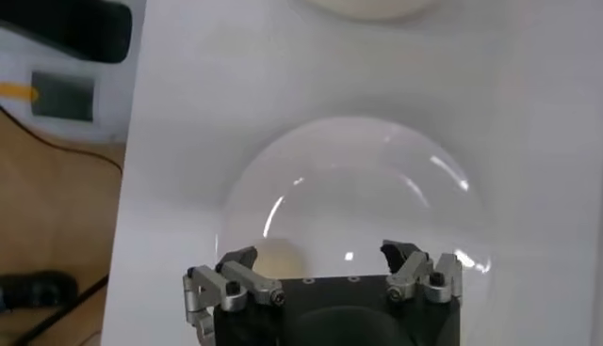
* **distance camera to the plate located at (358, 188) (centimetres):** 38
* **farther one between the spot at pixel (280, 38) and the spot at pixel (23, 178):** spot at pixel (23, 178)
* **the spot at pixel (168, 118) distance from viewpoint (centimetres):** 36
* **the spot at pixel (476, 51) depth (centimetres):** 40
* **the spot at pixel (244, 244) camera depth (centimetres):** 36
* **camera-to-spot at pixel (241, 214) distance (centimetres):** 36
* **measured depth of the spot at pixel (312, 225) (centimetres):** 37
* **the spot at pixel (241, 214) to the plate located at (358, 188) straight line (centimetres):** 14
